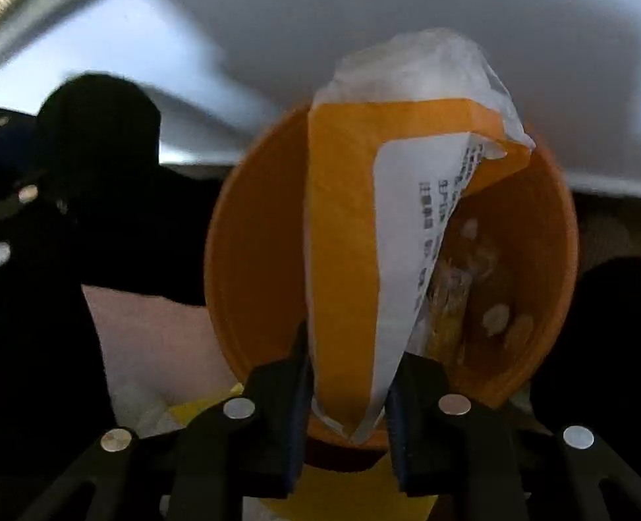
1. depth check: the spot at (284, 134) vs the orange bin near (555, 303), which is farther
The spot at (284, 134).
2. Distance to the spot at (550, 82) exceeds distance to the spot at (385, 299) by how much?
6 inches.
3. How far is the orange-and-white wrapper near (384, 250) from me, looking through this camera?
3 inches.
4. I need to know if the spot at (160, 326) is closer than 10 inches to the camera.
No.
5. Along the camera's viewing axis, how much farther is the spot at (157, 58) than the spot at (506, 448)?
9 inches.
6. What's the depth of the spot at (234, 201) in this frame?
11 inches.
